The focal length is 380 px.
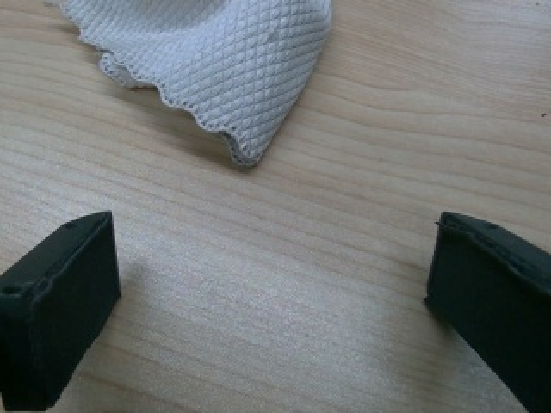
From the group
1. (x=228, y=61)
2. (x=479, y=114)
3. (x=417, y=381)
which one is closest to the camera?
(x=417, y=381)

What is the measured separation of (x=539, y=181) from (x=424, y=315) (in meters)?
0.061

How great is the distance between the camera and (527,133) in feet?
0.436

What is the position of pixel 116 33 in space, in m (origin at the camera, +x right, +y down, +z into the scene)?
(-0.060, -0.066, 0.136)

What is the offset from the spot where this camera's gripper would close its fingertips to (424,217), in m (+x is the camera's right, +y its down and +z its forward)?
(0.045, -0.003, 0.002)

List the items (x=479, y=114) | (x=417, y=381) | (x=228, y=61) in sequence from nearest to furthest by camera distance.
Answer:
(x=417, y=381) → (x=228, y=61) → (x=479, y=114)

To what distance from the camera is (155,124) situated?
0.405 feet

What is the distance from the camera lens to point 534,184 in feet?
0.403

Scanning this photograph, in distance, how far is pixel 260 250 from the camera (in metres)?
0.105

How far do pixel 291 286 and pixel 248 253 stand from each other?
0.015 m

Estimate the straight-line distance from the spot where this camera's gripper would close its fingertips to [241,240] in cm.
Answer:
1.1

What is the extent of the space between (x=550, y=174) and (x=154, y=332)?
12.8 centimetres

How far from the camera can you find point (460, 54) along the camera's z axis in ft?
0.491

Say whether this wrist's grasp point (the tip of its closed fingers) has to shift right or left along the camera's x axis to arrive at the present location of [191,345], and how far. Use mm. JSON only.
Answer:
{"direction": "left", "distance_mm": 19}

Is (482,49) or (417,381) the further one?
(482,49)

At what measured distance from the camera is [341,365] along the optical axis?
0.093 metres

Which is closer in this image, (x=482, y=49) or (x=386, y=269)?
(x=386, y=269)

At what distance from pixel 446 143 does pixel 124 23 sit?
4.91 inches

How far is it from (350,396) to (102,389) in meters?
0.059

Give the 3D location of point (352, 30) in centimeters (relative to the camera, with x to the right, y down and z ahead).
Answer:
(3.0, -7.1, 15.3)

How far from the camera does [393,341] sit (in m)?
0.097

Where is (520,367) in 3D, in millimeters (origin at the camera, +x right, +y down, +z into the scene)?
(41, 27, 67)

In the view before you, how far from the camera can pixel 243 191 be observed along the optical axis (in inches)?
4.48

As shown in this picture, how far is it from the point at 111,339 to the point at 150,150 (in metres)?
0.059

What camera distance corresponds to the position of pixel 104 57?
127 millimetres

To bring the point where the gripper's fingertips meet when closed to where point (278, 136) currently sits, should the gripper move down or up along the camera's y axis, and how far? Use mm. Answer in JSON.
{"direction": "up", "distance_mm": 29}

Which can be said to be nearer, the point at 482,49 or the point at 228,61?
the point at 228,61
